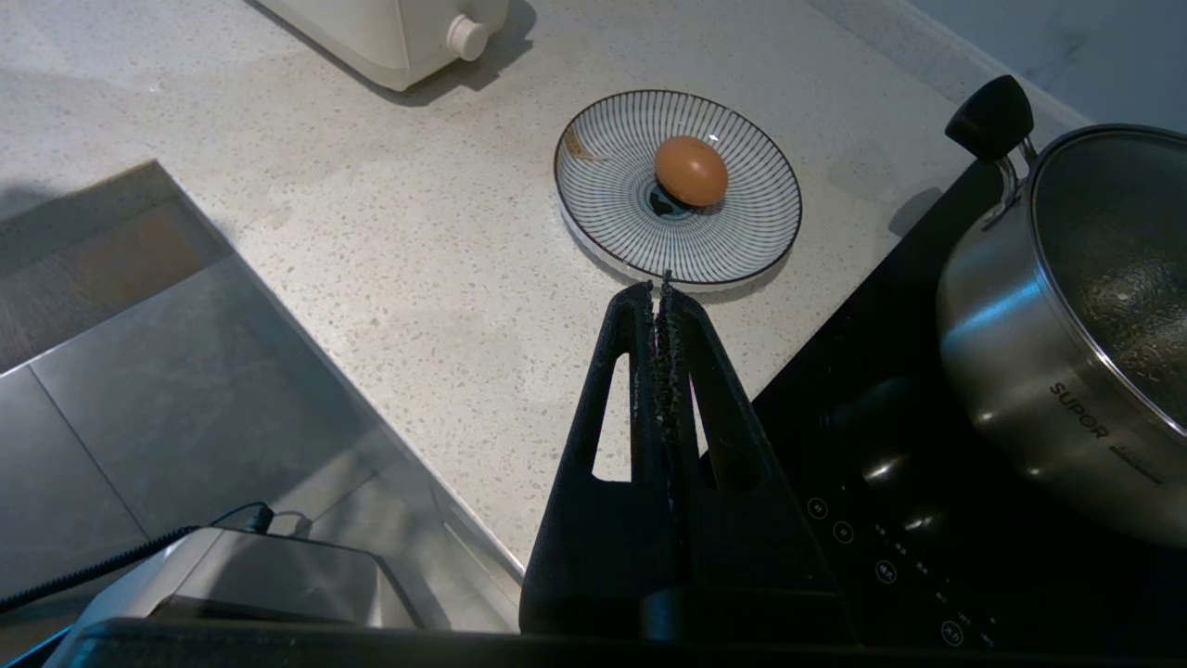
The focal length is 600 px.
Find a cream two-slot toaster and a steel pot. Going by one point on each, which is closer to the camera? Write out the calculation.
Cream two-slot toaster: at (389, 37), depth ≈ 41.0 cm
Steel pot: at (1077, 326), depth ≈ 30.0 cm
Comparison: 30.0 < 41.0
Closer: steel pot
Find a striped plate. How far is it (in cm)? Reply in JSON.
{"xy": [611, 158], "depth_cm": 46.0}
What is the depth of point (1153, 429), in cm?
28.6
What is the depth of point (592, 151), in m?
0.456
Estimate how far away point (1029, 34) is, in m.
0.535
